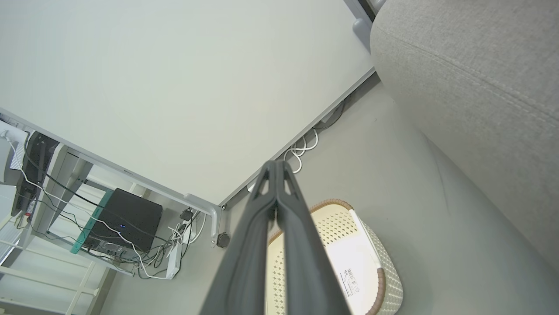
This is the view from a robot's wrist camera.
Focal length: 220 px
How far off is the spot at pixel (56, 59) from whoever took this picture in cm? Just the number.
58.4
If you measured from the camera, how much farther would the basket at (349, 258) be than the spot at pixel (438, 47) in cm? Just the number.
28.8
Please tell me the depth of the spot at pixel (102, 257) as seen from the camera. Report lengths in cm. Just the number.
169.8
